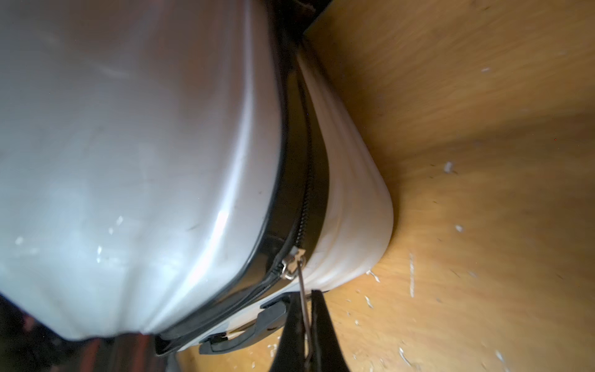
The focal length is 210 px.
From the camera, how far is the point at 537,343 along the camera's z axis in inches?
4.56

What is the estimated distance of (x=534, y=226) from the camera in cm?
12.5

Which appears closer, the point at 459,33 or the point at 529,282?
the point at 529,282

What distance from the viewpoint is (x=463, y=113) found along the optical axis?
0.544ft

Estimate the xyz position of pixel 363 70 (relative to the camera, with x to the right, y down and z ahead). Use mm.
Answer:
(82, -132, 258)

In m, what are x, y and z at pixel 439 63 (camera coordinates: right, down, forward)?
(0.129, -0.103, 0.189)

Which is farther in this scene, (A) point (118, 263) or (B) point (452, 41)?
(B) point (452, 41)

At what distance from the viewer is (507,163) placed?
14.0 cm

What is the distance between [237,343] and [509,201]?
246 mm

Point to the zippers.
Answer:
(304, 199)

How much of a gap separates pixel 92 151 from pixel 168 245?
36mm

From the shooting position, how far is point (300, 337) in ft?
0.224

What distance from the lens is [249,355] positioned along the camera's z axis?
32.5cm

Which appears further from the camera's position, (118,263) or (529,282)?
(529,282)

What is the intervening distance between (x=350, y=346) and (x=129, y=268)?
0.204 metres

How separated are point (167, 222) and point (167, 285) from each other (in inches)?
1.17

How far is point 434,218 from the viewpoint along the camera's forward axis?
0.166 meters

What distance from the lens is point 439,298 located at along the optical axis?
15.3cm
